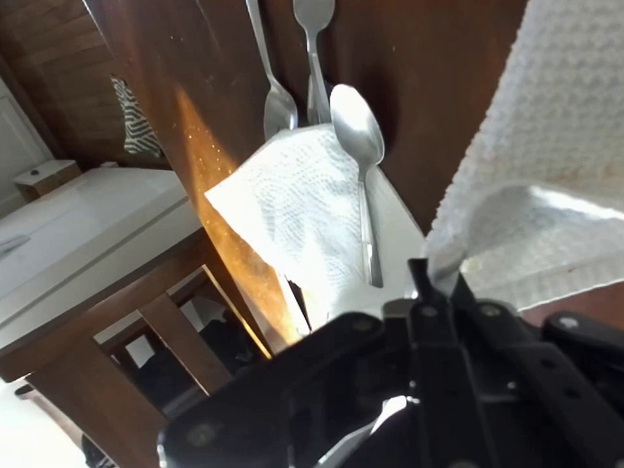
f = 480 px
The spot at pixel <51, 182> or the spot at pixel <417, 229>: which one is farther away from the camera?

The spot at pixel <51, 182>.

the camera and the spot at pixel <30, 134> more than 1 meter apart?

Yes.

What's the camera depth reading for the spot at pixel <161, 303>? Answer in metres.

0.624 meters.

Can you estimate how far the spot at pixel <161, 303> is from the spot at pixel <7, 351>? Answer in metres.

0.166 meters.

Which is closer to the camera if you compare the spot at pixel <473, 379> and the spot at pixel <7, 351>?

The spot at pixel <473, 379>.

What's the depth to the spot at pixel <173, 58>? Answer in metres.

0.352 meters.

